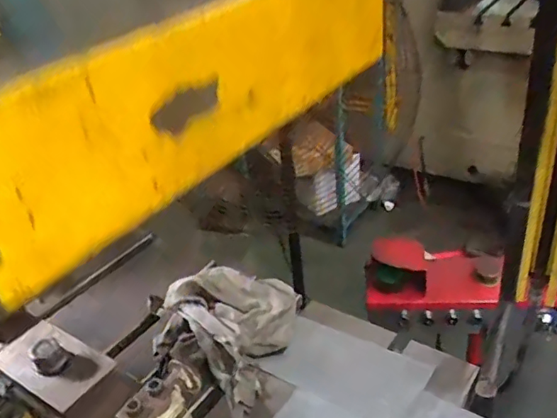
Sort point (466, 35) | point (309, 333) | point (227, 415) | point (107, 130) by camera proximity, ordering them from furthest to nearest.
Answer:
point (466, 35)
point (309, 333)
point (227, 415)
point (107, 130)

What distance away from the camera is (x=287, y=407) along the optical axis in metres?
0.728

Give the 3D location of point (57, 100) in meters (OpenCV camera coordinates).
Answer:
(-0.098, -0.048, 0.242)

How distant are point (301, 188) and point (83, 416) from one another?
6.671 ft

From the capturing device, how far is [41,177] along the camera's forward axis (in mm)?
246

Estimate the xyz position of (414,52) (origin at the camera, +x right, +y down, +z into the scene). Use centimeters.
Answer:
(45.9, -52.6, 181.0)

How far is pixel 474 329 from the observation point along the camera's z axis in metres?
1.269

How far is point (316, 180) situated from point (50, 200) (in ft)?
7.534

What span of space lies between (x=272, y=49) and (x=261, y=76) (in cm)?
2.0

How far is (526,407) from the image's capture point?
1.907 m

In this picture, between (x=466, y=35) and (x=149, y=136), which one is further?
(x=466, y=35)

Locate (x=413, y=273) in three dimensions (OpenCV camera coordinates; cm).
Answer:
(30.8, 14.6, 120.1)

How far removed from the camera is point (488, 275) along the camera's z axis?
1.227 m

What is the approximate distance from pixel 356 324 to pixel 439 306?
1.562 feet

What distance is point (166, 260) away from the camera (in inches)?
43.49

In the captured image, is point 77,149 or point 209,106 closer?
point 77,149

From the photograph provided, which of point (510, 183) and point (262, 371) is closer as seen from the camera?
point (262, 371)

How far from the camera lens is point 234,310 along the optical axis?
853 mm

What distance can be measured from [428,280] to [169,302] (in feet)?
2.104

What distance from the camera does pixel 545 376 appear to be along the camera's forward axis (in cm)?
183.2

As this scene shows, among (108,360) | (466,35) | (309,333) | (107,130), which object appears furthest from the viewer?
(466,35)

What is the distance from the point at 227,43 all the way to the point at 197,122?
1.94 inches

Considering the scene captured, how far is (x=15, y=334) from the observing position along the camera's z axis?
0.731 metres
